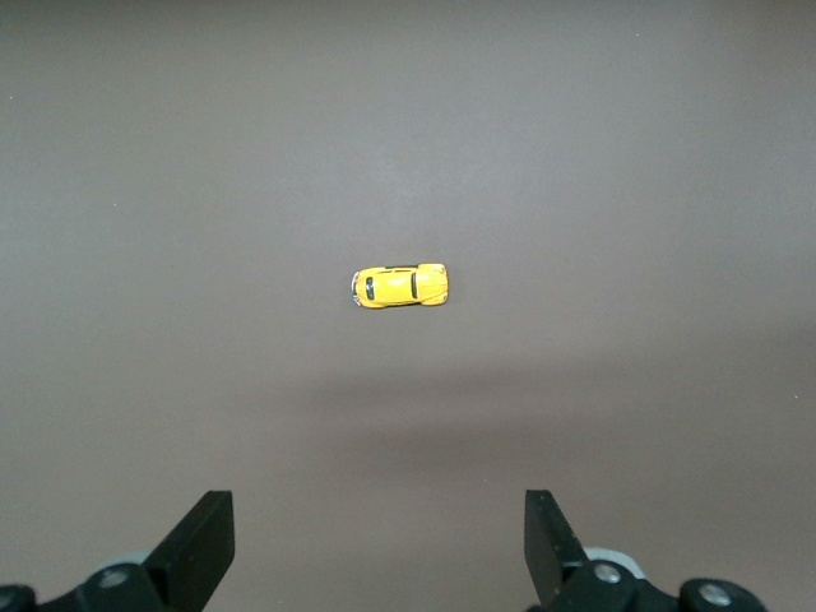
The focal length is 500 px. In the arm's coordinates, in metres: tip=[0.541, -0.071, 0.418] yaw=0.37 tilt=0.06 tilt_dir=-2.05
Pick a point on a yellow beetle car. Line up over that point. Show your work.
Yellow beetle car: pixel (389, 286)
Spot straight below the gripper: (420, 316)
Gap right in the image ≈ -0.033 m
Gap up in the image ≈ 0.041 m
Image right, in the arm's axes = (cos(yaw), sin(yaw)) = (cos(0.37), sin(0.37)) = (0.932, 0.362)
Image up, in the arm's axes = (-sin(yaw), cos(yaw)) = (-0.362, 0.932)
Move = gap right × image right + gap up × image up = -0.033 × (0.932, 0.362) + 0.041 × (-0.362, 0.932) = (-0.046, 0.026) m
New position = tip + move = (0.541, -0.071) + (-0.046, 0.026) = (0.495, -0.045) m
Distance to move = √((-0.046)² + 0.026²) = 0.053 m
Lined up already (within 0.02 m)? 0.053 ≥ 0.02, so no
